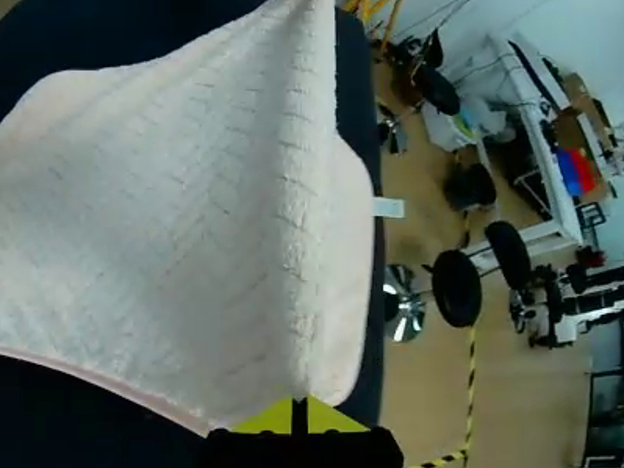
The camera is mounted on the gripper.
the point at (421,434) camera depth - 48 in.
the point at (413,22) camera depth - 70 in.
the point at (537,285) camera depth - 80 in.
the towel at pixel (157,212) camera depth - 8 in.
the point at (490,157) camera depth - 90 in.
